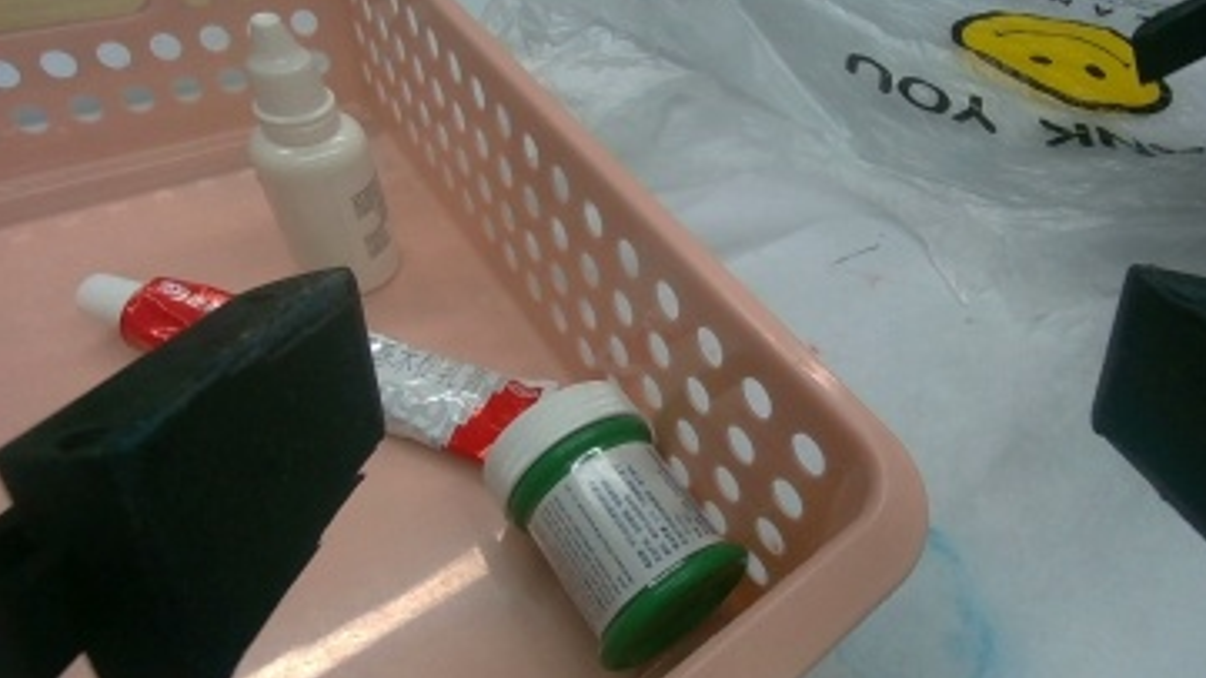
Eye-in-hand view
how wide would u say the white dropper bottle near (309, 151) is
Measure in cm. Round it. 3 centimetres
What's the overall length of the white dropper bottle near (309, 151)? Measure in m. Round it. 0.08 metres
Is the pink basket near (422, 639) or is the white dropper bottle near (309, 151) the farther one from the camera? the white dropper bottle
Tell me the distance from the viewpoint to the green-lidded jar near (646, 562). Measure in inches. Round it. 6 inches
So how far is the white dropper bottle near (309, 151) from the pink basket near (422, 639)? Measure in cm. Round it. 13 centimetres
